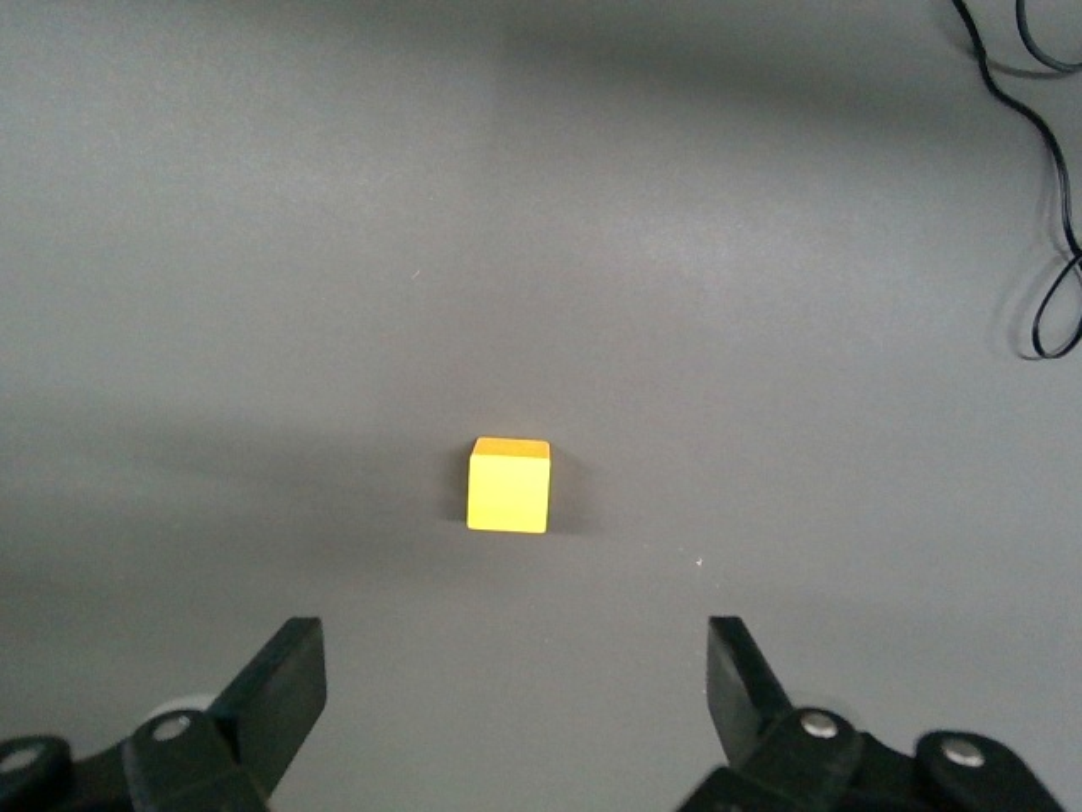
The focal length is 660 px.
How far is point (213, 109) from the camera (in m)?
0.42
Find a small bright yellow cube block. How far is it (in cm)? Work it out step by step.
Position in the image: (509, 469)
Edge pixels: (468, 482), (547, 487)
Size in the image = sqrt((547 - 468)^2 + (487 - 482)^2) = 79 px
True size: about 5.0 cm
Distance = focal length * true size / size in the image = 660 * 5.0 / 79 = 41.8 cm
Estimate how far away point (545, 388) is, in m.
0.45
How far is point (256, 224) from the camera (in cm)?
42.9
